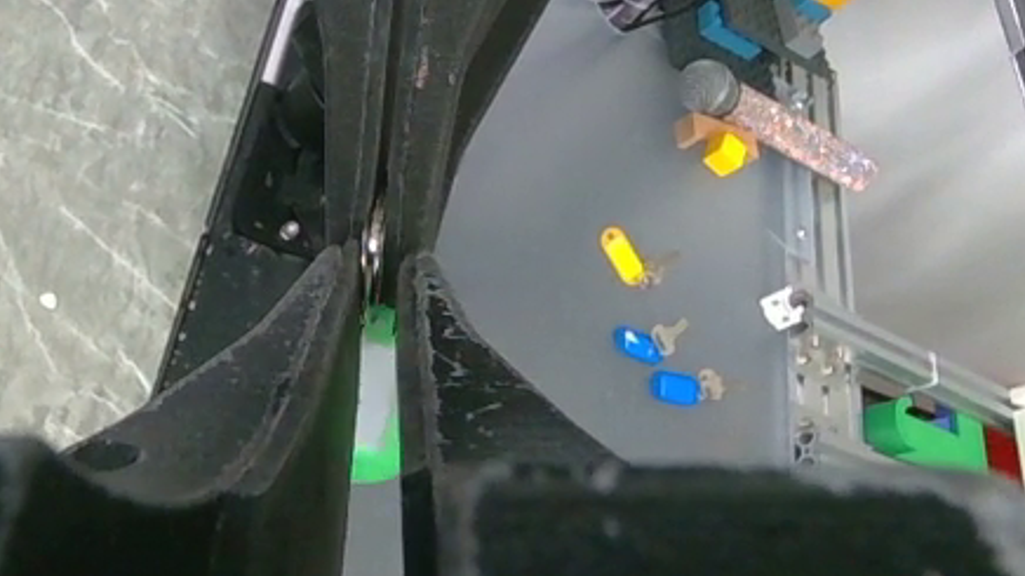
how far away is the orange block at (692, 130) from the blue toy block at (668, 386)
24.0 centimeters.
